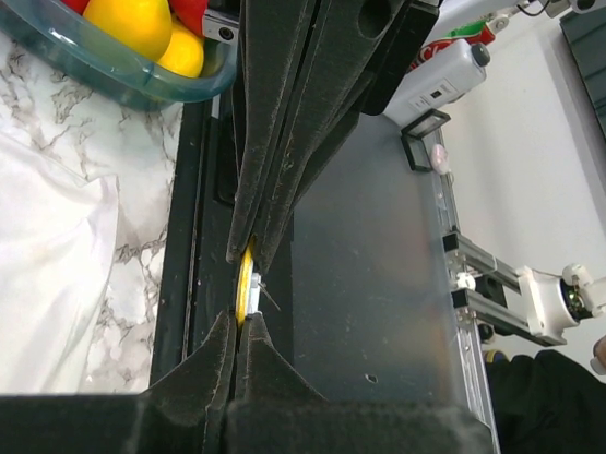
Distance from the claw tips to the white garment at (11, 242) is estimated at 10 in.
